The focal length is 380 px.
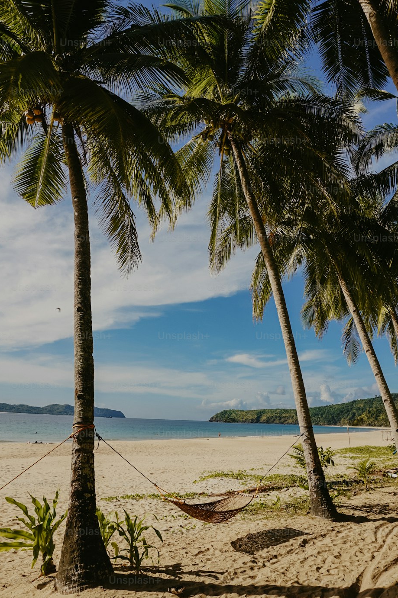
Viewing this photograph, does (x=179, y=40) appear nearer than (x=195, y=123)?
Yes

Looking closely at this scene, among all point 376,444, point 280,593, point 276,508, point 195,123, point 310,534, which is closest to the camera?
point 280,593

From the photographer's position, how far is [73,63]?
4908 mm

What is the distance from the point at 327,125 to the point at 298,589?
7110 millimetres

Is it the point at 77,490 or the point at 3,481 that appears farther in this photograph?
the point at 3,481

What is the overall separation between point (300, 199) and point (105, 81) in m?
4.32

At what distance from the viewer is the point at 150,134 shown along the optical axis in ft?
16.6

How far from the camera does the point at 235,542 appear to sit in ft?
16.1

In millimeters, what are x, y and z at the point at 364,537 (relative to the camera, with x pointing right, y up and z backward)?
(2205, -3183, -4973)

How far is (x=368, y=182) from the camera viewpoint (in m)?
9.75

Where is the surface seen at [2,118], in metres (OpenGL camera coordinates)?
(-2.71, 2.50, -5.31)

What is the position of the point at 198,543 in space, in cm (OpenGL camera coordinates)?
(-1, -327, -501)

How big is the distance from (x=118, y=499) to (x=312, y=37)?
373 inches

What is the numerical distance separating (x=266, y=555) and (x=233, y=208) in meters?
7.03

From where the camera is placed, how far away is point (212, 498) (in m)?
8.13

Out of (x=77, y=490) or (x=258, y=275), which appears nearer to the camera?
(x=77, y=490)

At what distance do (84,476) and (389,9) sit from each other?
6.57 m

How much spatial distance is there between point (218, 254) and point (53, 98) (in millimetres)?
5704

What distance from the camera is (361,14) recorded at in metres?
6.01

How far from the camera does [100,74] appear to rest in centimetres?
528

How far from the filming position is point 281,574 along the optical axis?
3926 mm

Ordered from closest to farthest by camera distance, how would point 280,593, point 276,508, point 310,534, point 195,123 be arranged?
point 280,593 → point 310,534 → point 276,508 → point 195,123

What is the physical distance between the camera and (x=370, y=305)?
8524mm
